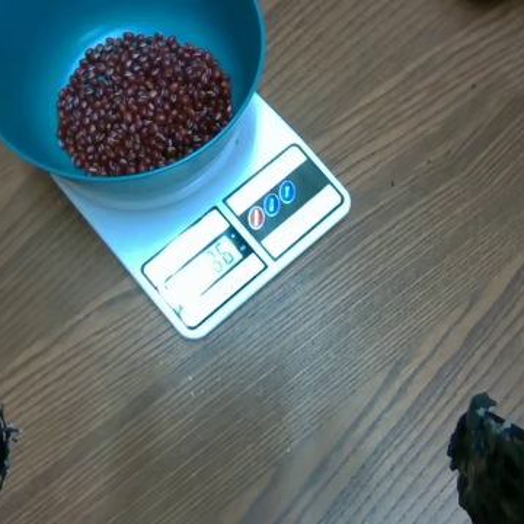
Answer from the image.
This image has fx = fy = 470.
lateral gap from the jaws to the blue bowl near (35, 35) = left by 13 centimetres
tool tip to the blue bowl along axis = 27 centimetres
wrist-cam vertical offset from the gripper axis to the blue bowl = up by 7 centimetres
sideways offset of the white scale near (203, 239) from fingertips = left by 2 centimetres
